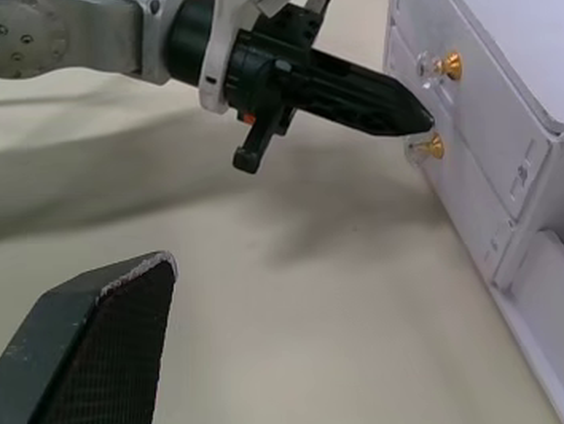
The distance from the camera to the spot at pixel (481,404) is 280 mm.
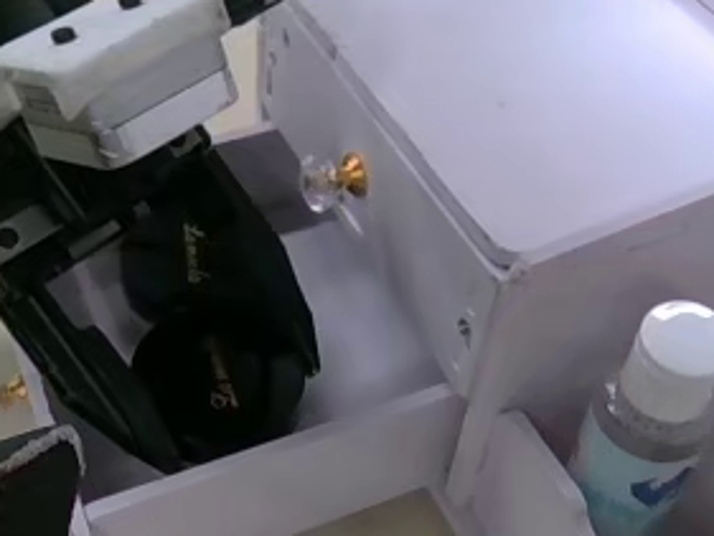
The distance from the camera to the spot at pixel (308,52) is 324 mm.
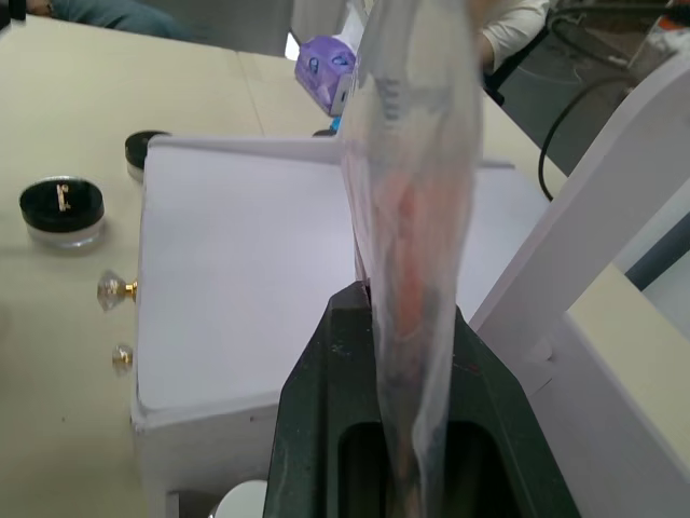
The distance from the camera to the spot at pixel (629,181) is 102 mm.
